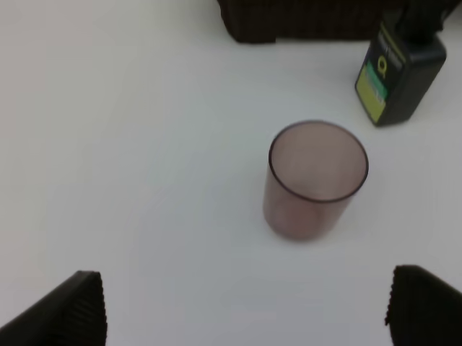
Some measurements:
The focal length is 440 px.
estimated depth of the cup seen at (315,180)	36.9 cm
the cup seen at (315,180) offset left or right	Right by 6.6 cm
